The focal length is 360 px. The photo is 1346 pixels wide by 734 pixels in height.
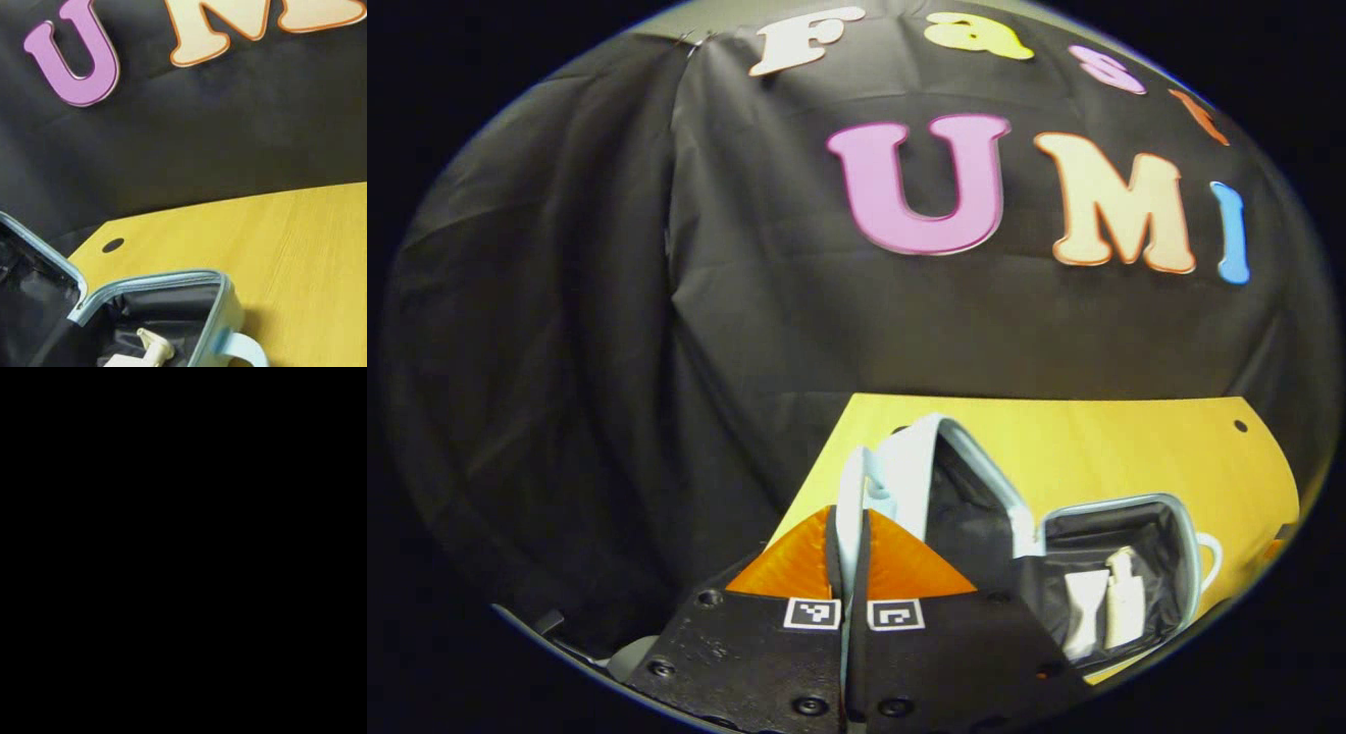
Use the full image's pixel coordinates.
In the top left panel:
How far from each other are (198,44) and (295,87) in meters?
0.208

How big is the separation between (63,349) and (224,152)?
0.513 meters

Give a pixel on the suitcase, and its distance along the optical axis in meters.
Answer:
[218,310], 0.318 meters

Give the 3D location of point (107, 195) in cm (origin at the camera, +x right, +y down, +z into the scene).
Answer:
(-19.6, 2.9, 90.5)

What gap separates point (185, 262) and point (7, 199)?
781 millimetres

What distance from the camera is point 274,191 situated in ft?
2.365

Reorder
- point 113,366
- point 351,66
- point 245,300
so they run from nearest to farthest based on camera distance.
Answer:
point 113,366 < point 245,300 < point 351,66

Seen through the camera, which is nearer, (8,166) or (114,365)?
(114,365)

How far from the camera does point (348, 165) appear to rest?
0.628 m

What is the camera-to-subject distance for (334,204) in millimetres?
585

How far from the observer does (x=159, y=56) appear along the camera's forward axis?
0.688 meters

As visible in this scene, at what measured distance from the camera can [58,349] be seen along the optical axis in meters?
0.385

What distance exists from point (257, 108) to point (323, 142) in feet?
0.474

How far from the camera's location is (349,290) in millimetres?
365

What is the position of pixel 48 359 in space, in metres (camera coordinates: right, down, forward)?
(-0.184, 0.227, 0.368)

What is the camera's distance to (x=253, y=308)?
40.7 cm

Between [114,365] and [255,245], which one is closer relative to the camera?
[114,365]

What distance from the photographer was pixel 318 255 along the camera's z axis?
0.459 meters
